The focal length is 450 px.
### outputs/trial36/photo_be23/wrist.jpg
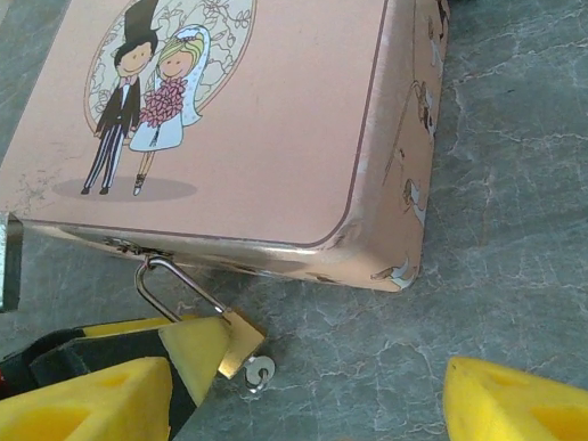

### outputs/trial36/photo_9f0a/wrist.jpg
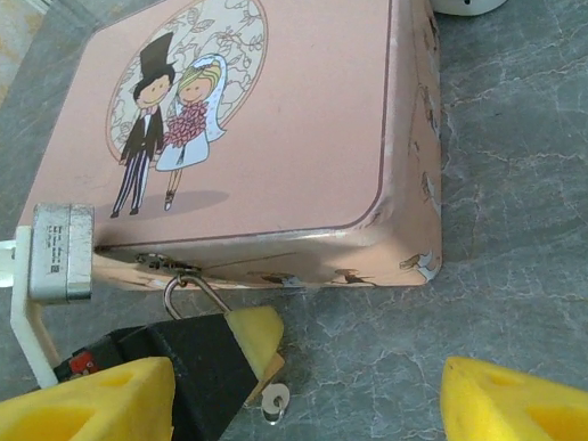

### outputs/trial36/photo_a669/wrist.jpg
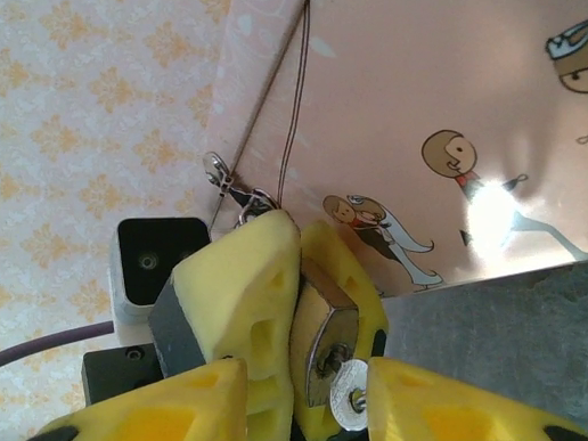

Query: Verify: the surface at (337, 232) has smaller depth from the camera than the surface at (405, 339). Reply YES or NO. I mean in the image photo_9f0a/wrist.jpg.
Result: YES.
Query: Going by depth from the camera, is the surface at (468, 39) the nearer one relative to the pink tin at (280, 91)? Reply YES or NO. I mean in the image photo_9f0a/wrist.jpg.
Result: NO.
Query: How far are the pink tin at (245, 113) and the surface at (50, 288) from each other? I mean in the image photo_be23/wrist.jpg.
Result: Estimated: 0.258m.
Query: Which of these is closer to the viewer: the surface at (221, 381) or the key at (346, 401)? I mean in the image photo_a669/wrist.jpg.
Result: Should be the surface at (221, 381).
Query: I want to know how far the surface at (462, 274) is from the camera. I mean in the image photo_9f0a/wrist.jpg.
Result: Looks like 0.215m.
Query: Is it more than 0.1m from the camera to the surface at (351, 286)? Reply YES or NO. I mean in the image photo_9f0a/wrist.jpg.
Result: YES.
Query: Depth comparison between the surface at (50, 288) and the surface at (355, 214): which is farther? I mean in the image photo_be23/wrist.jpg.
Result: The farther one is the surface at (50, 288).
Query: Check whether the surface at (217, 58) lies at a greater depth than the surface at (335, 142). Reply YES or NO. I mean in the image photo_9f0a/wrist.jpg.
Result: YES.
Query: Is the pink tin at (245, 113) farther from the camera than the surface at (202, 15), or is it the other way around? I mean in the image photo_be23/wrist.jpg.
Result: The surface at (202, 15) is farther.
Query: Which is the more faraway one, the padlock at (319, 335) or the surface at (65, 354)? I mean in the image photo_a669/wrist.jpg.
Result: It would be the surface at (65, 354).
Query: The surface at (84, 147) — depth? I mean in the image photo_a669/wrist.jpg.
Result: About 0.583m.
